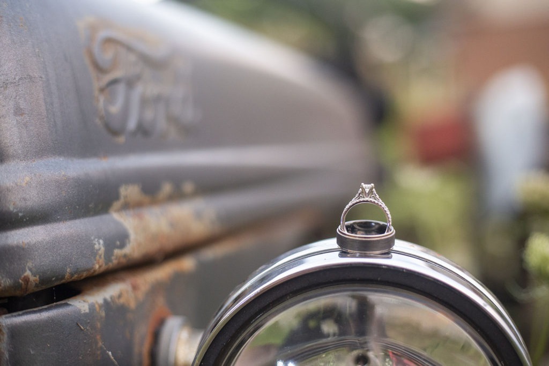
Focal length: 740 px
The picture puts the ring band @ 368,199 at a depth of 0.310 m.
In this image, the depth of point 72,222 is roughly 0.340 m.
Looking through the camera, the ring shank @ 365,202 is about 0.297 m away.
